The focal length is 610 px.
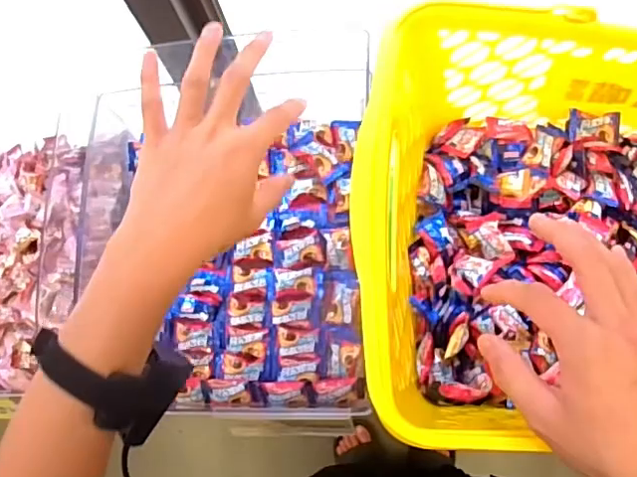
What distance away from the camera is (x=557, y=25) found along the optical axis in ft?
1.32

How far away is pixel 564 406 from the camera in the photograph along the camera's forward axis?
0.29 metres

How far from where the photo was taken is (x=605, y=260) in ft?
1.04

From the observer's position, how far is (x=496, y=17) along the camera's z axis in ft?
1.34

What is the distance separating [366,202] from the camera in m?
0.37

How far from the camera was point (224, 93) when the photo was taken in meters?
0.40

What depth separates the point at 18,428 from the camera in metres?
0.32

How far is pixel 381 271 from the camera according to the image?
0.36 m

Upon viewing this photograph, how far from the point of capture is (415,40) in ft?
1.38
